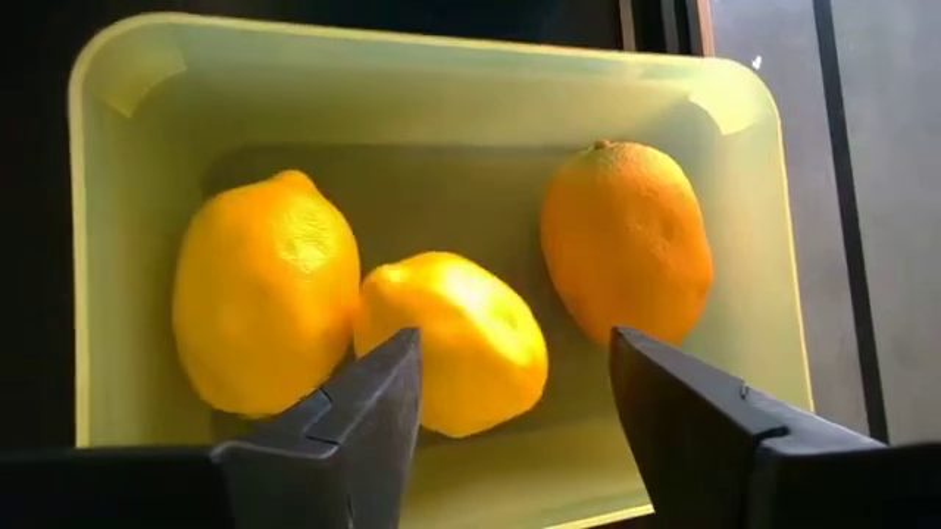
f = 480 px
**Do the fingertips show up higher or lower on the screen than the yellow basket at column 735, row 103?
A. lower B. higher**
A.

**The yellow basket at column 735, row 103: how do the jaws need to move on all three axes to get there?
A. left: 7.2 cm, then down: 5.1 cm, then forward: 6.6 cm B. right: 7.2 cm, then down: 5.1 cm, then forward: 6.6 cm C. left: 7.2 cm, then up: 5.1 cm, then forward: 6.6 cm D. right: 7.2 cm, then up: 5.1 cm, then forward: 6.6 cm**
D.

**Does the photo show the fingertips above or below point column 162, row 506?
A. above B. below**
A.

